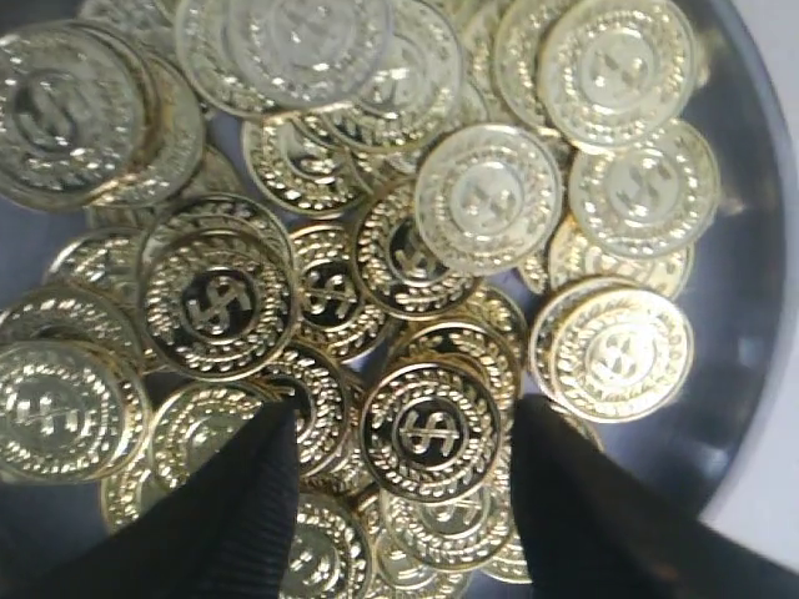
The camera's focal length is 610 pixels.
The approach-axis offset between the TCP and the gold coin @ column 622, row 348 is 30mm.
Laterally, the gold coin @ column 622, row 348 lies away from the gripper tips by 52mm to the right.
